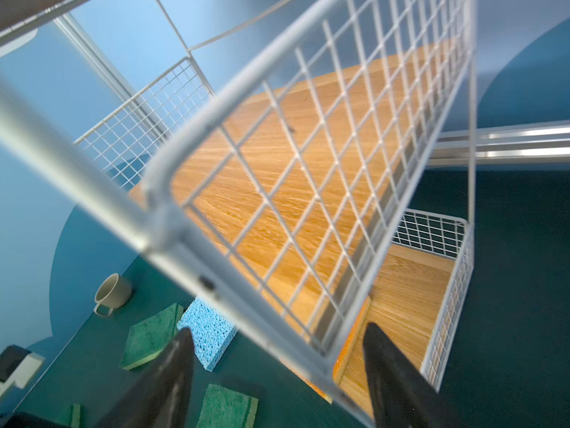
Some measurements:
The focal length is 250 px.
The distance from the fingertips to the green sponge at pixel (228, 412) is 28.6cm.
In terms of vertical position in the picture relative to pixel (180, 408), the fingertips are further up.
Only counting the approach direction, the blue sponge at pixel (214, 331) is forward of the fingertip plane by 20.5cm.
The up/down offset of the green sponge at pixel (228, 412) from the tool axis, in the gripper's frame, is 26.2cm down.
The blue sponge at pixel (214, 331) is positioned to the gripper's left.
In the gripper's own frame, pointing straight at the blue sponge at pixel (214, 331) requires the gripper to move down.
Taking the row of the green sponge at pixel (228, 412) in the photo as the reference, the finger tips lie above it.
